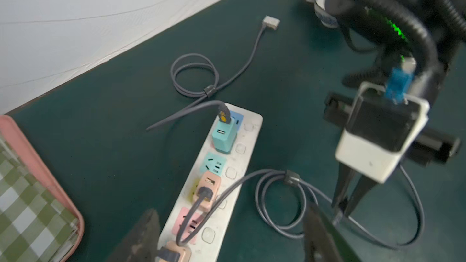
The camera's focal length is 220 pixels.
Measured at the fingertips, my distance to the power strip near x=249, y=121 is 29.1 centimetres.
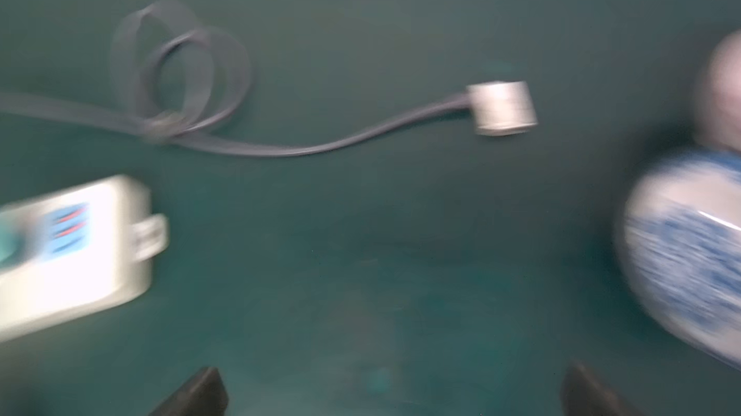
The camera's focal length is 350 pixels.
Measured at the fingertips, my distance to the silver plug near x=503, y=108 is 25.0 centimetres.
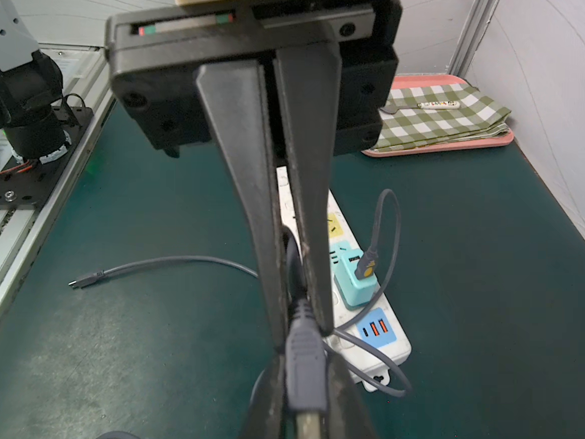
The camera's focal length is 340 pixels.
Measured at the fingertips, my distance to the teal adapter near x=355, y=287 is 26.2 centimetres.
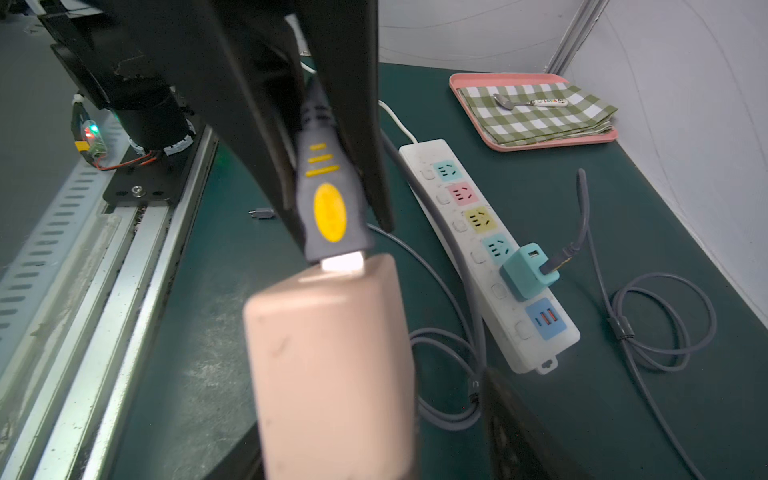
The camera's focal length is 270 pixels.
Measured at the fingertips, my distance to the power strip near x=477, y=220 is 28.1 centimetres.
